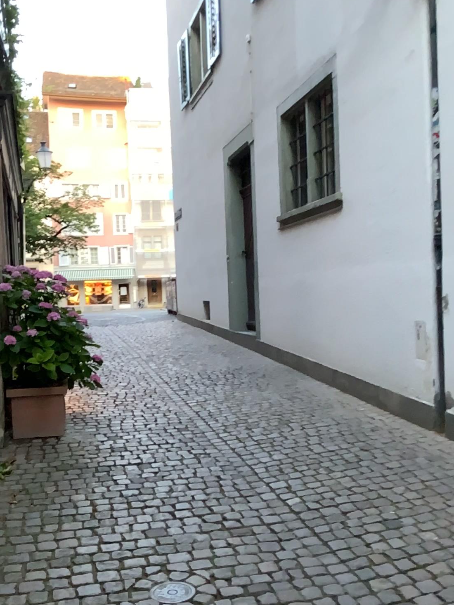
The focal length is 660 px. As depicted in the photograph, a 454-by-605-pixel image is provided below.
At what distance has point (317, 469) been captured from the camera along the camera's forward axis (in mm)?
4135

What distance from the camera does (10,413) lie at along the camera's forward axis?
4864mm

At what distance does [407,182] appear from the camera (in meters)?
4.84

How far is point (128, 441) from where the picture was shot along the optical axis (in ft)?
15.8

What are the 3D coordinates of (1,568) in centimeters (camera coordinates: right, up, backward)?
(-98, -116, -286)

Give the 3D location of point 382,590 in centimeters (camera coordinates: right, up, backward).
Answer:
(63, -117, -265)

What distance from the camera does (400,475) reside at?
12.8 ft

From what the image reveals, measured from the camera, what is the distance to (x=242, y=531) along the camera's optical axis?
10.7 ft

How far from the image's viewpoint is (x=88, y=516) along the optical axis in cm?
344

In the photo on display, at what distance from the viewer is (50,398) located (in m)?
4.81

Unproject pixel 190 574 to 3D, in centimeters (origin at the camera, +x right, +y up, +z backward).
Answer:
(-16, -117, -281)

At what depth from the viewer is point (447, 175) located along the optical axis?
436 centimetres
